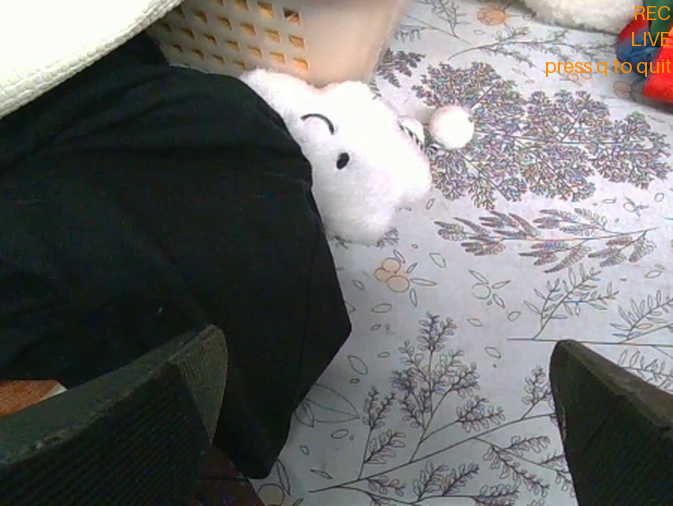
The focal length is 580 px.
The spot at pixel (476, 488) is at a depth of 22.3cm.
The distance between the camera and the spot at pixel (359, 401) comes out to 25.0cm.
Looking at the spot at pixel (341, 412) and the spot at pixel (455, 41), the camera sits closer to the spot at pixel (341, 412).
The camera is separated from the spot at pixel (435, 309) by 27.1cm.
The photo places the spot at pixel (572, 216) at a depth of 29.4cm.
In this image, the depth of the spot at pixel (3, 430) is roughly 8.6cm.
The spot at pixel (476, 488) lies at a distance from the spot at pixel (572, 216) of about 15.0cm.
